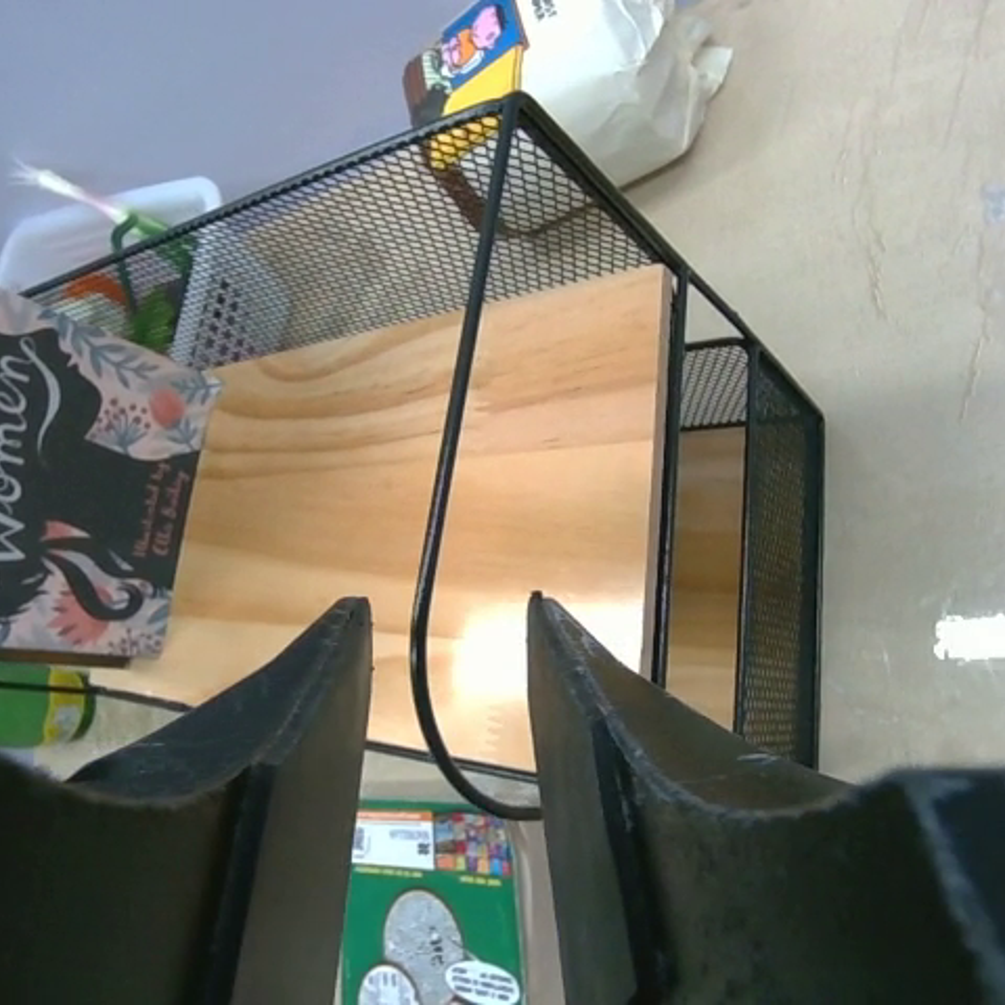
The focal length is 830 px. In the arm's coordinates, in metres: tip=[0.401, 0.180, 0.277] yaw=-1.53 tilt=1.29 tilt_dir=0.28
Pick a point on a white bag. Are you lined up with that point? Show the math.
White bag: at (604, 84)
Going straight down, the gripper lands at: (840, 714)
Gap right in the image: about -0.037 m
Gap up in the image: about 0.281 m
Image right, in the arm's axes = (cos(yaw), sin(yaw)) = (cos(-1.53), sin(-1.53)) = (0.041, -0.999)
Image up, in the arm's axes = (-sin(yaw), cos(yaw)) = (0.999, 0.041)
Move = gap right * image right + gap up * image up = -0.037 * (0.041, -0.999) + 0.281 * (0.999, 0.041) = (0.279, 0.048) m
Target = tip + move = (0.401, 0.180) + (0.279, 0.048) = (0.680, 0.228) m
Length of the move = sqrt(0.279^2 + 0.048^2) = 0.283 m
Lined up (within 0.02 m)? 0.283 >= 0.02, so no
